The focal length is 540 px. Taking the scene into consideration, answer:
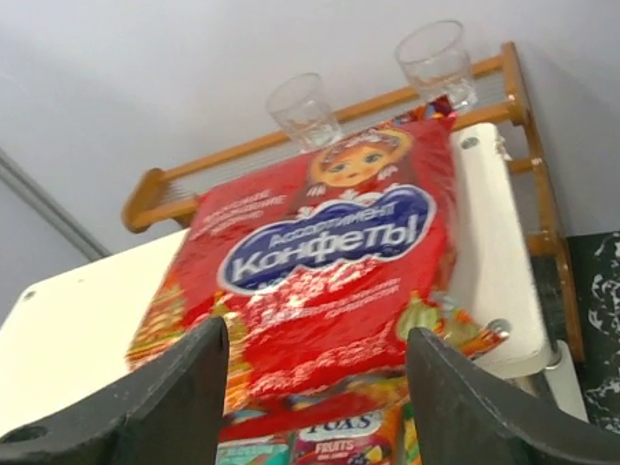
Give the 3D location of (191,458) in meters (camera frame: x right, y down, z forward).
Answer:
(-0.024, 0.046, 0.107)

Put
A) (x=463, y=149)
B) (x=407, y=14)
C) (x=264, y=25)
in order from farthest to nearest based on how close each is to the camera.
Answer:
(x=264, y=25), (x=407, y=14), (x=463, y=149)

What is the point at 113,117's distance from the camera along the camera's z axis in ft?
2.596

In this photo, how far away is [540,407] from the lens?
0.275ft

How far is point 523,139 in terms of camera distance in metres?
0.592

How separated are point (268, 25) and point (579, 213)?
17.58 inches

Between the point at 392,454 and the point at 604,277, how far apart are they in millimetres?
345

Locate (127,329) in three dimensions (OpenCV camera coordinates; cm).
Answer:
(-14.5, 7.7, 42.4)

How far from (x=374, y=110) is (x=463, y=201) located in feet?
0.958

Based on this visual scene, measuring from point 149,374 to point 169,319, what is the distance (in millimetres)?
202

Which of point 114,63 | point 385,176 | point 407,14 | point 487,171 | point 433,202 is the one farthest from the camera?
point 114,63

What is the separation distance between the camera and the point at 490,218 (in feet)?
1.034

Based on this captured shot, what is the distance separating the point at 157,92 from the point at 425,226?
1.850 feet

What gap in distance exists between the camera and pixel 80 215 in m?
1.016

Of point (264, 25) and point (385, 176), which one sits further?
point (264, 25)

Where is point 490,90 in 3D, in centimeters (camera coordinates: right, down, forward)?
(17.3, -13.6, 52.0)

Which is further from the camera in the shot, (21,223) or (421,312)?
(21,223)

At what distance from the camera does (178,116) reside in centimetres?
75.2

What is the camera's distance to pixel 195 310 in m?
0.291

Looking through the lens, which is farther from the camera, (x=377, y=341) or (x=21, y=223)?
(x=21, y=223)

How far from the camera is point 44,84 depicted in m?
0.780

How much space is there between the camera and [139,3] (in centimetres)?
64.0

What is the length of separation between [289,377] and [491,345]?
90 millimetres
